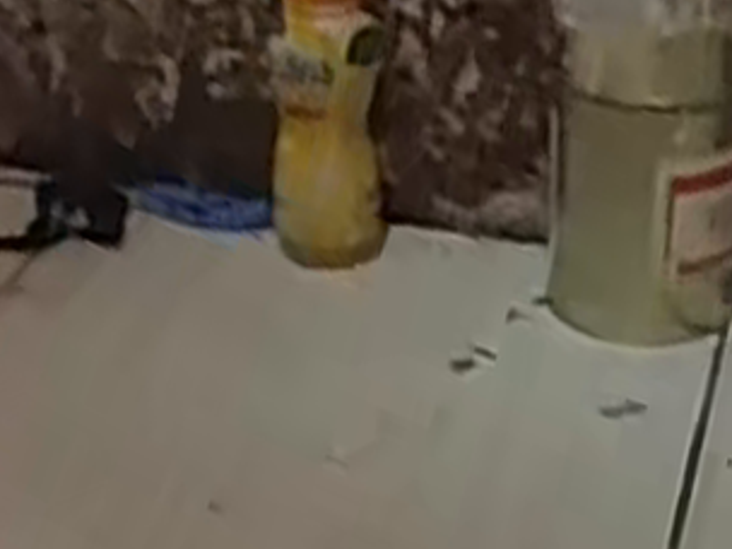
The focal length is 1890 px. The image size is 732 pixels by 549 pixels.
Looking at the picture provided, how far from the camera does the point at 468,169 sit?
1.115 meters

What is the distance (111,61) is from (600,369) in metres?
0.357

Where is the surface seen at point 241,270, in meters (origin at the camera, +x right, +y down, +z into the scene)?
(-0.069, -0.002, 1.111)

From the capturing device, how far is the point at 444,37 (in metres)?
1.080

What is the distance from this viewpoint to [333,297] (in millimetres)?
1111

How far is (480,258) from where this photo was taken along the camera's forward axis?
3.666 feet

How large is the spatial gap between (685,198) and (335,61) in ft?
0.675

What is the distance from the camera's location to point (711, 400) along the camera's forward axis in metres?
0.950

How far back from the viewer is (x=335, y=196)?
1091 mm

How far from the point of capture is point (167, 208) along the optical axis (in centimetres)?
115.9

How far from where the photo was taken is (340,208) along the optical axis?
3.600ft

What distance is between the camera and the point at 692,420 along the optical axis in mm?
938

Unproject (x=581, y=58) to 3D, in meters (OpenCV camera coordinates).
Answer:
(0.110, -0.111, 0.970)

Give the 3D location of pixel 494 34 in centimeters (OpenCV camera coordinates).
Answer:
(7.2, -13.5, 107.1)
